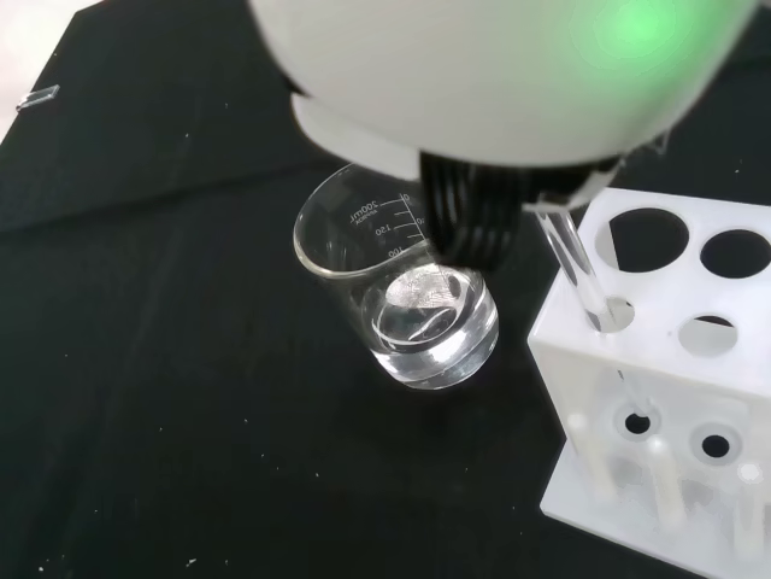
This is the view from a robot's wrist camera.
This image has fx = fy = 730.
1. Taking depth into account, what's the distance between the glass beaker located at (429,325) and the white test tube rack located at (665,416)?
10.6 centimetres
